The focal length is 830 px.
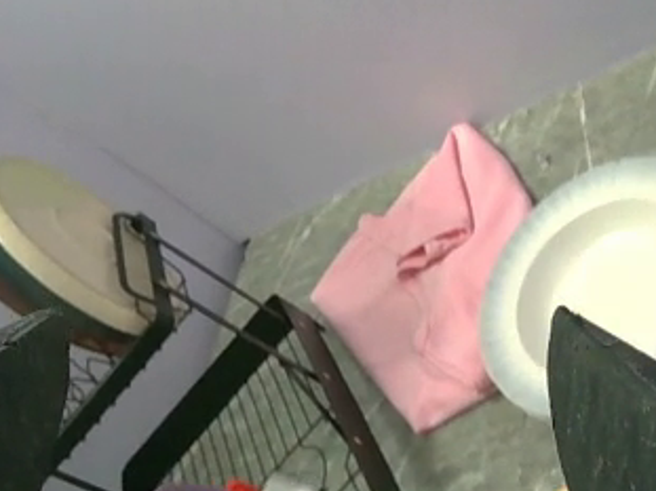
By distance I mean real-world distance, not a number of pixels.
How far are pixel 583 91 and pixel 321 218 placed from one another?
1.253ft

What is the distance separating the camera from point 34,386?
13.3cm

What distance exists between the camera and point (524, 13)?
0.768 m

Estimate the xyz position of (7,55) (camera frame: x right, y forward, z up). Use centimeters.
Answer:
(-38.9, 99.7, 23.0)

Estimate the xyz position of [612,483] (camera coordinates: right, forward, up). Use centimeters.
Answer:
(3.8, 11.1, -3.2)

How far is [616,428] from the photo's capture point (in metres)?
0.110

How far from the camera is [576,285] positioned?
0.645 m

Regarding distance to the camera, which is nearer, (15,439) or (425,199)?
(15,439)

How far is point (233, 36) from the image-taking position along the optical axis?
0.884 m

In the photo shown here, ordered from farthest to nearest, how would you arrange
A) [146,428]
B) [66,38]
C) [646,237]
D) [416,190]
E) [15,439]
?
[146,428] > [66,38] > [416,190] > [646,237] > [15,439]

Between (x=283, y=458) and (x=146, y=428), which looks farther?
(x=146, y=428)

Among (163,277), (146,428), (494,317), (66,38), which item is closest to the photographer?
(494,317)

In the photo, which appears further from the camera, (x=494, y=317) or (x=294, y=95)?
(x=294, y=95)

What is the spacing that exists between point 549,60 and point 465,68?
0.280ft

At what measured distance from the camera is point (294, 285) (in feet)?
3.351

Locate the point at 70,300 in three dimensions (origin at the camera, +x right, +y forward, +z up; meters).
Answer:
(-0.188, 0.606, -0.040)

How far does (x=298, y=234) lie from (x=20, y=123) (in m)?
0.381

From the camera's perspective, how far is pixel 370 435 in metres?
0.715

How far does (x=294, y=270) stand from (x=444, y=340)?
1.150ft

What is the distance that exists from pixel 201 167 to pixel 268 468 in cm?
43.6

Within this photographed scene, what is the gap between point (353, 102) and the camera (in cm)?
92.2

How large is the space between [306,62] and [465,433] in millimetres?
429

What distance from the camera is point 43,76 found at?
1.017 meters
